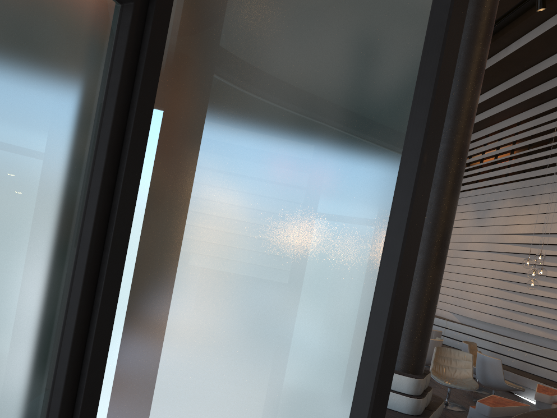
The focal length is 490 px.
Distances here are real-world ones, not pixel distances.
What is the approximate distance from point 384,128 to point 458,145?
480 cm

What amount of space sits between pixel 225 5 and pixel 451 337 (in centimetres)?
1087

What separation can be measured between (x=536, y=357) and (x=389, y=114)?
31.9ft

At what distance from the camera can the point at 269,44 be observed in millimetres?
806

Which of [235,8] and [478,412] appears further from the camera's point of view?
[478,412]

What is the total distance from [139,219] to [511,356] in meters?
9.97

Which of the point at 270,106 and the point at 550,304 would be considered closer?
the point at 270,106

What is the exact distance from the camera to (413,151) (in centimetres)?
61

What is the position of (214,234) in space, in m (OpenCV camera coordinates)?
(-0.10, 0.04, 0.80)

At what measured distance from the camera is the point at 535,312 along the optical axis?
8.91 metres

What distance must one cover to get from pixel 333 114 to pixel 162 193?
0.32 m

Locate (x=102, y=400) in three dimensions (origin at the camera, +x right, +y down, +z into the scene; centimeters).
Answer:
(-31, 34, 84)

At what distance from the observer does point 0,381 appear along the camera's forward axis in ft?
2.14

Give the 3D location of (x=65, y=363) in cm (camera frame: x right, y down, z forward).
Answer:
(-33, 24, 74)

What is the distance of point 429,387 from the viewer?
5.30 m

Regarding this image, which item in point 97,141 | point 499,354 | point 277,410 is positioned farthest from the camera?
point 499,354

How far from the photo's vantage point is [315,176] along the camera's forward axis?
0.72 metres

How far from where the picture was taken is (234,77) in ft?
2.72

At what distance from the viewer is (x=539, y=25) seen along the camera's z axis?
8.15 meters

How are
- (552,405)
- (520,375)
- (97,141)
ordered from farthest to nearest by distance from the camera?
(520,375), (552,405), (97,141)

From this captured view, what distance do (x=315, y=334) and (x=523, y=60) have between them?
32.0 ft

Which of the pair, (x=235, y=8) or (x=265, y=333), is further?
(x=235, y=8)

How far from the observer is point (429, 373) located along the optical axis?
5.22 metres
